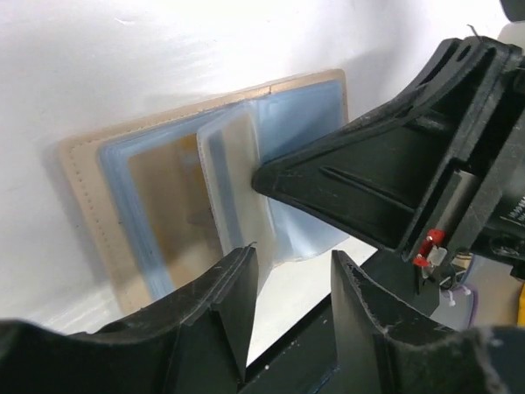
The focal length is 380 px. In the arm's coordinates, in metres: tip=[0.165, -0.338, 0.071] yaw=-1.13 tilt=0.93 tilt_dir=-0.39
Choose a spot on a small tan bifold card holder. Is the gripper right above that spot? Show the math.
Small tan bifold card holder: pixel (164, 168)
Spot straight below the gripper: (212, 220)
Gap right in the image ≈ -0.021 m
Gap up in the image ≈ 0.030 m
Image right, in the arm's axes = (cos(yaw), sin(yaw)) = (cos(-1.13), sin(-1.13)) = (0.427, -0.904)
Image up, in the arm's axes = (-sin(yaw), cos(yaw)) = (0.904, 0.427)
Move = gap right × image right + gap up × image up = -0.021 × (0.427, -0.904) + 0.030 × (0.904, 0.427) = (0.018, 0.032) m
Goal = tip + move = (0.165, -0.338) + (0.018, 0.032) = (0.183, -0.306) m
Distance to move = √(0.018² + 0.032²) = 0.037 m
Lined up (within 0.02 m)? 0.037 ≥ 0.02, so no
